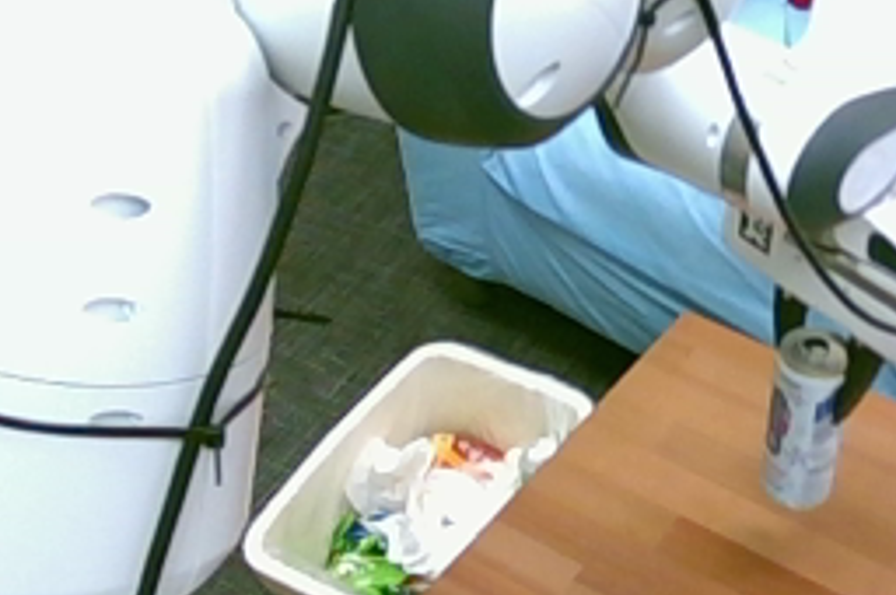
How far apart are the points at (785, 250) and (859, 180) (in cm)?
18.3
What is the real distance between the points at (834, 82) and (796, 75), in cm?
2.1
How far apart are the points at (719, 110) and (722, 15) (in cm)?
19.3
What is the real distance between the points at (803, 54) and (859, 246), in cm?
15.3
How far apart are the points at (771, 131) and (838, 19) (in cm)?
7.9
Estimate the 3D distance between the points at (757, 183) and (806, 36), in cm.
8.6
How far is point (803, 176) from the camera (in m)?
0.763
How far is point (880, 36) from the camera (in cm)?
78.4
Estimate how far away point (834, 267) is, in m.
0.938
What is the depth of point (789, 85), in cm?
76.2
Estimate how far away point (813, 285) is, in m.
0.963
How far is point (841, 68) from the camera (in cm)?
76.8
